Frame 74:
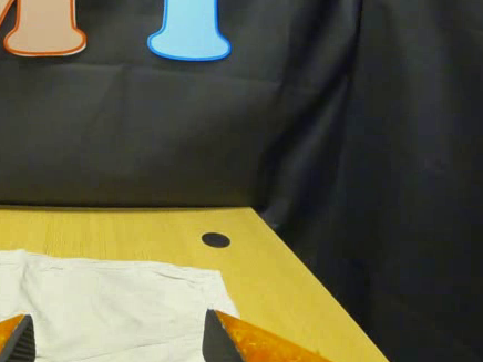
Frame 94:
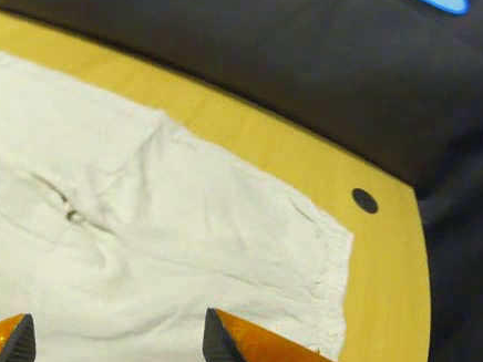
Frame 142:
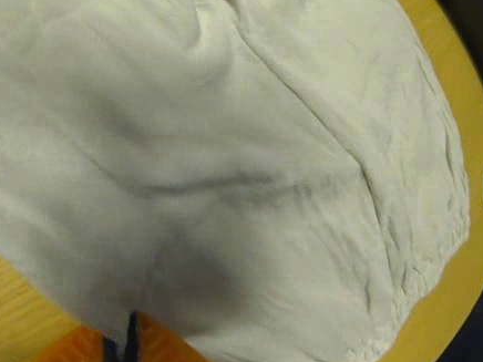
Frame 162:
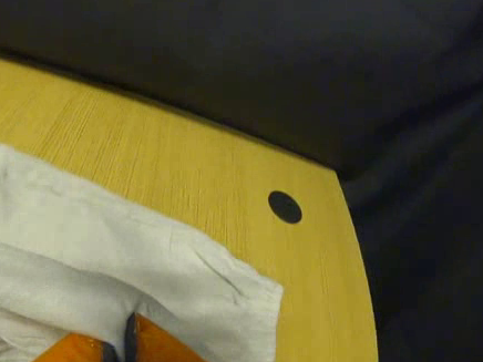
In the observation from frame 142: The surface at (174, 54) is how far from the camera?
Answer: 138mm
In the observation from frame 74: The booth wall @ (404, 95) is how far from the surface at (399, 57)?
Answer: 95mm
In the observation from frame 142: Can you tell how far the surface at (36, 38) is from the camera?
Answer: 109mm
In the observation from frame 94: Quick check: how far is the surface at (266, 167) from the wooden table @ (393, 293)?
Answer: 261mm
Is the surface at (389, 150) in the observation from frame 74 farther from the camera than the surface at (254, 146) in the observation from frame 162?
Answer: Yep
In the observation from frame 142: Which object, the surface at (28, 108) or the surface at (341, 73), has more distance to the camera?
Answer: The surface at (341, 73)
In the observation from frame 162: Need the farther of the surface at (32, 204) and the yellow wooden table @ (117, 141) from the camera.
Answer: The yellow wooden table @ (117, 141)
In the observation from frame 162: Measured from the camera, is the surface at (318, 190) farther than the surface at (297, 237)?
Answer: Yep
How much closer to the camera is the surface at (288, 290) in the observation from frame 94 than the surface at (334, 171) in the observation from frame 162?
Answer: 253mm
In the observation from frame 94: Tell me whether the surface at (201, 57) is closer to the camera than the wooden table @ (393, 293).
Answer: Nope
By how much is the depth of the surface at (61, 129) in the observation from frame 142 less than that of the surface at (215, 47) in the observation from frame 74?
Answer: 476mm
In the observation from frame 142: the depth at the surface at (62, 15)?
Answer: 113mm
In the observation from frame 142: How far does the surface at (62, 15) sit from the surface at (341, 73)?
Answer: 155mm
